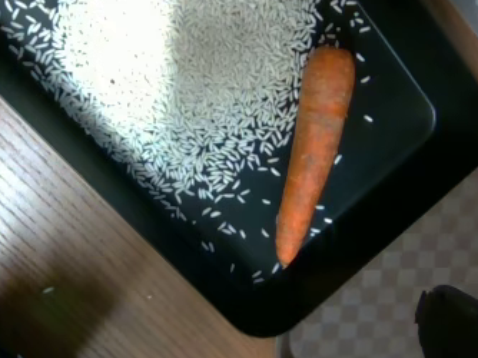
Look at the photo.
So in this frame, is the gripper off to the left or the right of the carrot? Left.
Would the gripper's fingertips stop short of the carrot on a forward move of 100 mm? Yes or no? Yes.
The carrot stays put; if you carried the black tray @ 411,153 there, would you move it right or left across the image? Left.
The direction from the black tray @ 411,153 to the carrot in the image: down or up? Up.
